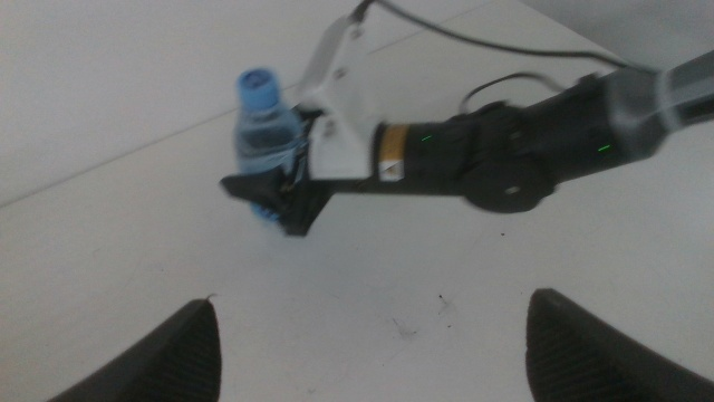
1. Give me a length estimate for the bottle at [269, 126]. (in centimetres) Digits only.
7.9
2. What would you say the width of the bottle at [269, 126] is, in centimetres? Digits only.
4.9
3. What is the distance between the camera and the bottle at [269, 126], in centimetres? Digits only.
39.3
